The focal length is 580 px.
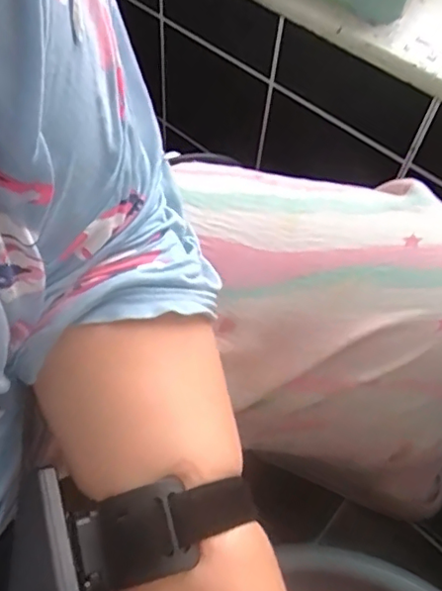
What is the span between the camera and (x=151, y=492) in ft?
0.839

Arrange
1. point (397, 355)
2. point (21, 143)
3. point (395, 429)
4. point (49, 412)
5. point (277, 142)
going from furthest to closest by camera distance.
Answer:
1. point (277, 142)
2. point (395, 429)
3. point (397, 355)
4. point (49, 412)
5. point (21, 143)

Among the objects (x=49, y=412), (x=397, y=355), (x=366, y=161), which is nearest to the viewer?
(x=49, y=412)

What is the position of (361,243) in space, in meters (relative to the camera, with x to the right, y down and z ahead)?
(0.079, -0.030, 0.328)

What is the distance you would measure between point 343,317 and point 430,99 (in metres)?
0.213

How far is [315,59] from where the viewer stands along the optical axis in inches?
18.58

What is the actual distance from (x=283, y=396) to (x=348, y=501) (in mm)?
470

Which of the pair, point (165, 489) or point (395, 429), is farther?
point (395, 429)

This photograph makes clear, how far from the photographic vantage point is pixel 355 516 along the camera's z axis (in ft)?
2.481

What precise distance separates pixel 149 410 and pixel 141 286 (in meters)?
0.057

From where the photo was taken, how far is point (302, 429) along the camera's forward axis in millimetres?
364

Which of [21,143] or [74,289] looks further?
[74,289]

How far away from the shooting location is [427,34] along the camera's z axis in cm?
44.2

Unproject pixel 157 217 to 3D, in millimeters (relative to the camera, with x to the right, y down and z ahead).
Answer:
(-34, -42, 304)

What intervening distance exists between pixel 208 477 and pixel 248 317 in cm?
9.9

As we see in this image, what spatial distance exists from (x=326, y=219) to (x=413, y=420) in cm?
12.4

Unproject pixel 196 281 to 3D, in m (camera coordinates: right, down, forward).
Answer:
(-0.013, -0.008, 0.300)

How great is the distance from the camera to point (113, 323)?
0.882ft

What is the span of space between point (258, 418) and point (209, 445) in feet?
0.314

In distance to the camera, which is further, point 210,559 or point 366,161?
point 366,161

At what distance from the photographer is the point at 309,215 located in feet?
1.130

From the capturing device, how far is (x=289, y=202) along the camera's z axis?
13.88 inches

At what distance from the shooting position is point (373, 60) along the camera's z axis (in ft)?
1.438
